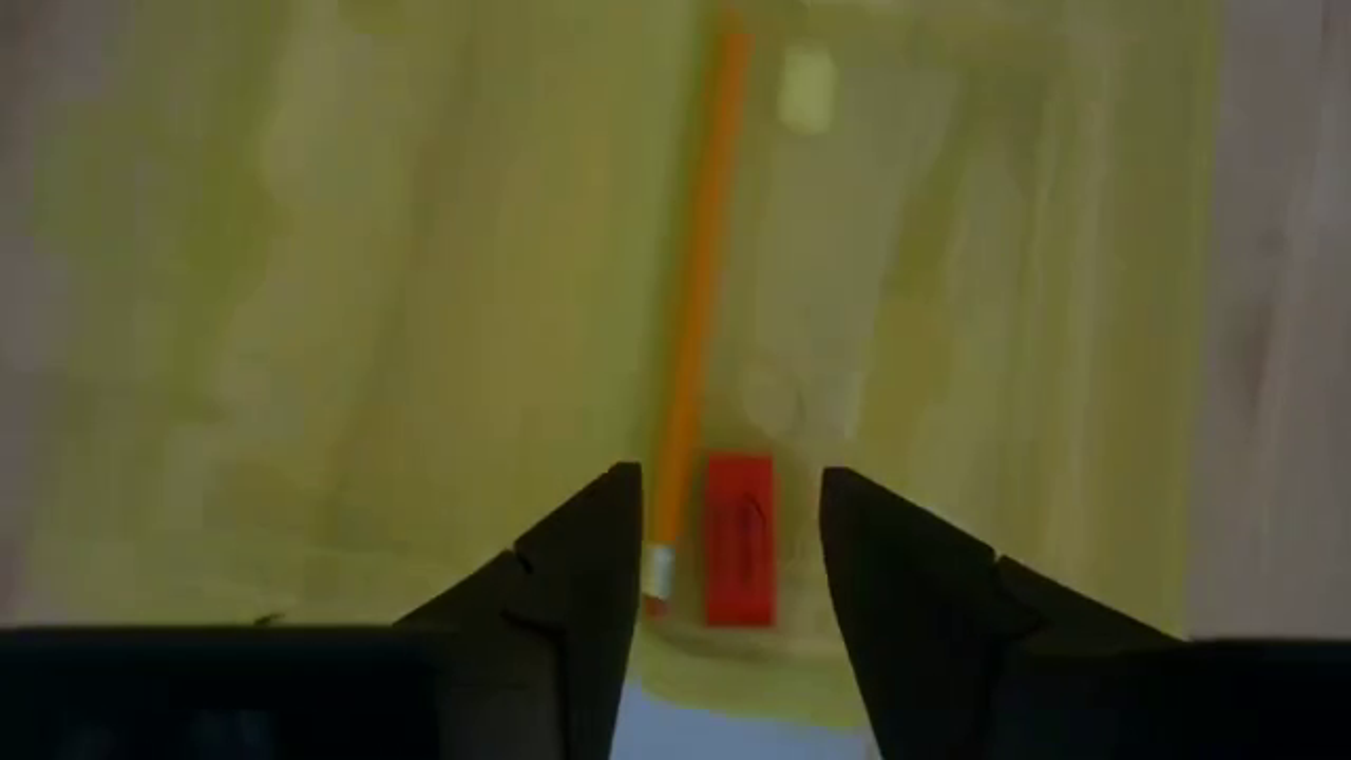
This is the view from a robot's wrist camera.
Width of the red eraser at (x=737, y=541) please. In m, please. Tell me briefly.
Answer: Best guess: 0.019 m.
How long is it, the red eraser at (x=737, y=541)? In m, please. Tell me briefly.
Answer: 0.048 m.
What's the depth to the orange pencil at (x=691, y=317)? In m, please. Tell me briefly.
Answer: Close to 0.203 m.
How far is the orange pencil at (x=691, y=317) located from the red eraser at (x=737, y=541)? In m, please. Tell me briefly.
Answer: Somewhere around 0.066 m.
